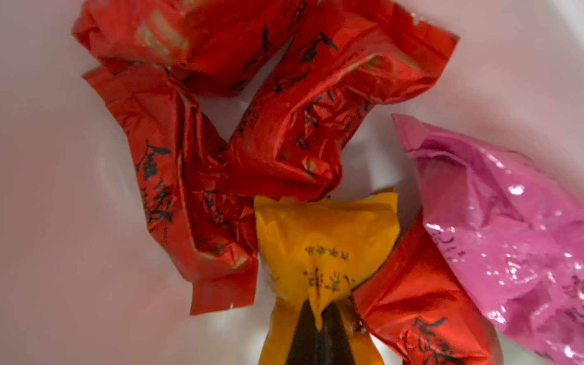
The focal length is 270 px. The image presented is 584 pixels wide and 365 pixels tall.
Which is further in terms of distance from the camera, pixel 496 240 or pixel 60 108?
pixel 60 108

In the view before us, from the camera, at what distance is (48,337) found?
15.0 centimetres

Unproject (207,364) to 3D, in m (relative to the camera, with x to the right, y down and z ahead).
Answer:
(-0.041, 0.084, 0.147)

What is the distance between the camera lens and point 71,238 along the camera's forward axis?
140mm

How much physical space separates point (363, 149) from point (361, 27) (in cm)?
4.8

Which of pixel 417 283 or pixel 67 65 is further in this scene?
pixel 67 65

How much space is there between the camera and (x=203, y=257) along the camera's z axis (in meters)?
0.105

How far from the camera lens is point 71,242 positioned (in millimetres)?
141

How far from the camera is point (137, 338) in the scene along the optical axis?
0.147m

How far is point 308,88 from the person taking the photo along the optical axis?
0.091 metres

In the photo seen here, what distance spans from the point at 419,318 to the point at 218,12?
0.118 m

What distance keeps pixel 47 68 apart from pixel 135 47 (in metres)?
0.076

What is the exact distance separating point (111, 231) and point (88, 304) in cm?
3.7

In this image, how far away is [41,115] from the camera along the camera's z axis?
13.2 cm

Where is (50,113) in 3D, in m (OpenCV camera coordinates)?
(-0.108, -0.029, 0.131)

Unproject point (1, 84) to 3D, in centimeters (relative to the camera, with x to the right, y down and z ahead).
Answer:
(-12.8, -4.1, 13.1)

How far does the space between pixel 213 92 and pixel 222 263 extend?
0.203 feet

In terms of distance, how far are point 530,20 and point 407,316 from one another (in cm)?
13.1

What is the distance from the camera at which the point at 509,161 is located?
9.4 centimetres

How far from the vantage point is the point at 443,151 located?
0.102m
